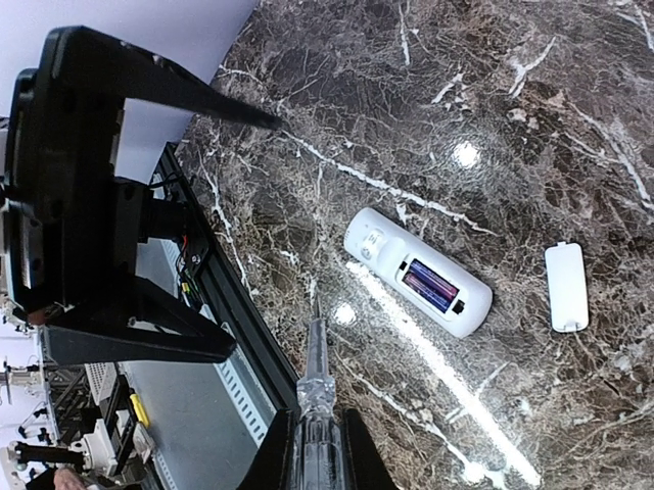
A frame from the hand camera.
Input: How far are pixel 83,297 and pixel 462,319 from each other, in centimeters? No need to be exact.
Output: 24 cm.
Input: Quick one: pixel 508,254 or pixel 83,297, which is farther out from the camera?
Output: Pixel 508,254.
Input: depth check: pixel 541,324 vs pixel 46,462, which is farther
Output: Pixel 46,462.
Input: Compute the depth of pixel 63,437 in camera coordinates. (in centimeters) No need to be exact.
Output: 231 cm.
Input: From the camera, how far is pixel 398,351, in centimeters? No need to be exact.
Output: 29 cm.
